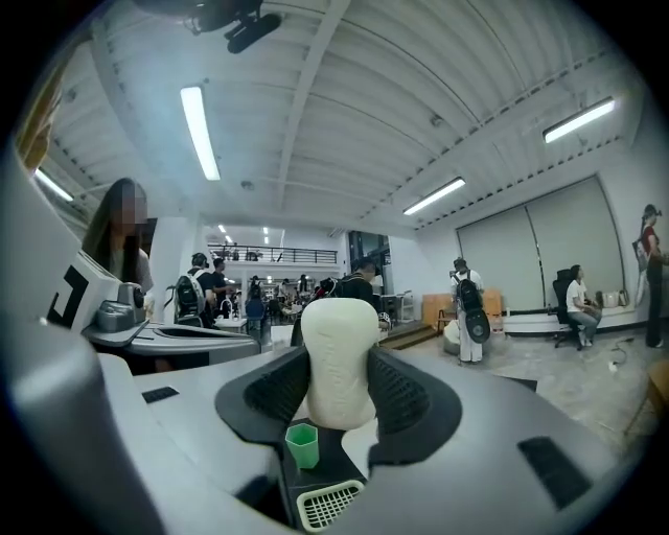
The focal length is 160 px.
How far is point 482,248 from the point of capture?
3097 mm

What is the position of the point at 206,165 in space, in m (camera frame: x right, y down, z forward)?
(-1.592, -1.269, 1.384)

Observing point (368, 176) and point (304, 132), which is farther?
point (368, 176)

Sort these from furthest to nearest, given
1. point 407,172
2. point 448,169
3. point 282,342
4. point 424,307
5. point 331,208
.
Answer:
point 424,307, point 331,208, point 407,172, point 448,169, point 282,342

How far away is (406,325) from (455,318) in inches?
52.73

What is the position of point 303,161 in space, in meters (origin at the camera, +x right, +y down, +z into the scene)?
(-0.503, -1.603, 2.041)

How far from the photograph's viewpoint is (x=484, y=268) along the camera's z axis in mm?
3055

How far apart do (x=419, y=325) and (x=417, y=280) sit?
1439mm

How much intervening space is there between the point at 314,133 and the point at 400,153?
1.25 meters

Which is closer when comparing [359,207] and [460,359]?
[460,359]

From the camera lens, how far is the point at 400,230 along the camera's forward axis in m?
4.53

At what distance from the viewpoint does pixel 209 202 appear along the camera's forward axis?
2498mm

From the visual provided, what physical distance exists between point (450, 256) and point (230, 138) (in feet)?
16.98

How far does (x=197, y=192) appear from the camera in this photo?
87.23 inches

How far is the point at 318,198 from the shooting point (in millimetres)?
2996

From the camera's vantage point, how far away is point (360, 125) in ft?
4.93

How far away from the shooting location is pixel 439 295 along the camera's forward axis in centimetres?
394.1

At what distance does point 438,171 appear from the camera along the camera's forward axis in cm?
201.0

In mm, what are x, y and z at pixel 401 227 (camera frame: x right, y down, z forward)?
(1947, -1307, 4546)

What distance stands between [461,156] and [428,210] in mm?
2055

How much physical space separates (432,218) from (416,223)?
1.529 feet

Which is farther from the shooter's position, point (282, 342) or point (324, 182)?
point (324, 182)

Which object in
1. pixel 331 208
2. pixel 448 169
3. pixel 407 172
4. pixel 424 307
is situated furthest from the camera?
pixel 424 307
